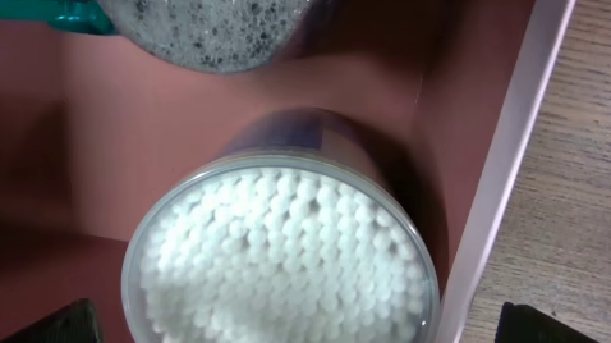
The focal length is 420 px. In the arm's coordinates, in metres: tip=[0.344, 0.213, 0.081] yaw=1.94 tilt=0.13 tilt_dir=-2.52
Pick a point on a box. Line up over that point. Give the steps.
Box: pixel (61, 126)
Where the gripper would land: (309, 296)
Gap right in the picture ≈ -0.110 m
Gap up in the picture ≈ 0.025 m
Picture right, in the arm's axes = (cos(yaw), sin(yaw)) = (cos(1.94), sin(1.94)) = (-0.361, 0.933)
Picture up, in the arm's axes = (-sin(yaw), cos(yaw)) = (-0.933, -0.361)
Move = gap right × picture right + gap up × picture up = -0.110 × (-0.361, 0.933) + 0.025 × (-0.933, -0.361) = (0.016, -0.112) m
Target = tip + move = (0.344, 0.213) + (0.016, -0.112) = (0.360, 0.101) m
Length of the move = √(0.016² + (-0.112)²) = 0.113 m
Lined up before the move (within 0.02 m)? 0.113 ≥ 0.02, so no
